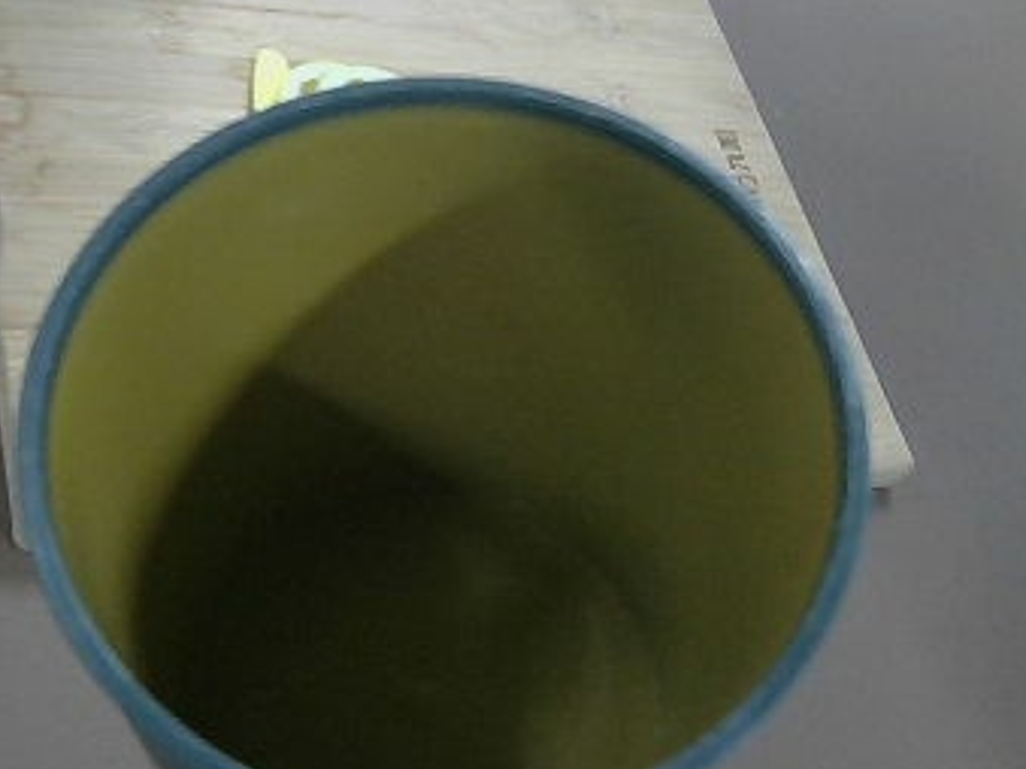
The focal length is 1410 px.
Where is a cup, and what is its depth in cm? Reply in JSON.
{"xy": [446, 443], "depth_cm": 17.4}
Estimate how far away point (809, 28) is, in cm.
67.2
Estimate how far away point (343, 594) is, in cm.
18.6
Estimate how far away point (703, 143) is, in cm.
57.7
